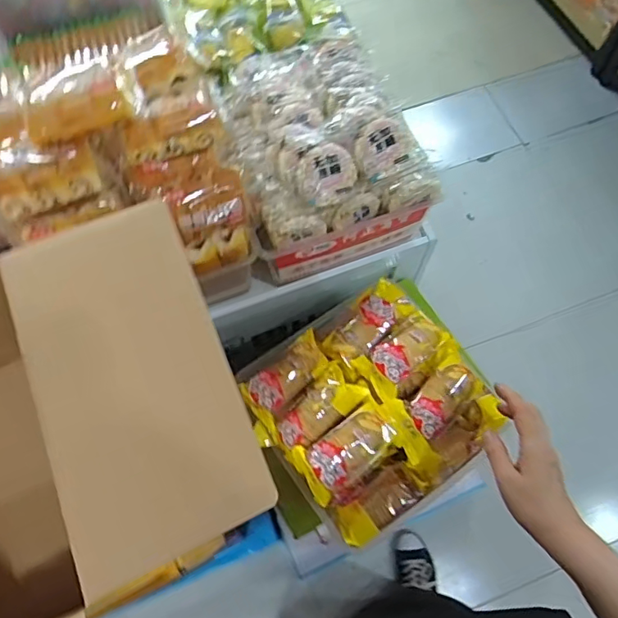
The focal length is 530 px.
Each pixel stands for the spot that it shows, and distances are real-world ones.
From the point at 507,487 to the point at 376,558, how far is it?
0.88 metres

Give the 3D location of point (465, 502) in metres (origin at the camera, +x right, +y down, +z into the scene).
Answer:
(0.385, 0.479, 1.315)

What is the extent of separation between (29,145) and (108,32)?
1.546 feet

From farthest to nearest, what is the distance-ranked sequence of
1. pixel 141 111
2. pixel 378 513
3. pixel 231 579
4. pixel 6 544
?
pixel 231 579 > pixel 378 513 > pixel 141 111 > pixel 6 544

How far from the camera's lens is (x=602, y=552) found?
48.5cm

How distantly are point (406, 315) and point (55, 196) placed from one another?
469mm

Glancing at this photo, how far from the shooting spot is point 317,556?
124.0cm

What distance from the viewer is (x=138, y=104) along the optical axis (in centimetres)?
61.3

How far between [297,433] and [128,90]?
465 mm

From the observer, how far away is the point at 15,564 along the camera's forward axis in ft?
1.57

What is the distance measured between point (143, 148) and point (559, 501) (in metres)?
0.59

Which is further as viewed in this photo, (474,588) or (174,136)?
(474,588)

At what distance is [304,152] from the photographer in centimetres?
68.6

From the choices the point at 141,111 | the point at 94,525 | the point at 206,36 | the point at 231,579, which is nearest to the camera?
the point at 94,525

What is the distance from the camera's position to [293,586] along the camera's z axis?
133.2 centimetres

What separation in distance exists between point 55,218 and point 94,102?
0.14m

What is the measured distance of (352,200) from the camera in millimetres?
740

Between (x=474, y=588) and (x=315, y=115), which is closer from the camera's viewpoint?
(x=315, y=115)

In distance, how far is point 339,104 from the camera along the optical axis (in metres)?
0.74

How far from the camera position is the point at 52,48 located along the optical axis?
941 mm

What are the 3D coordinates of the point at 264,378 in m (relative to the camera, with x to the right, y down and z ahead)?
(-0.060, 0.094, 0.722)

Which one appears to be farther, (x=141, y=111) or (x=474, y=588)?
(x=474, y=588)

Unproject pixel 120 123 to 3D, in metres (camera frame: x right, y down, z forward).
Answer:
(-0.220, -0.217, 0.623)
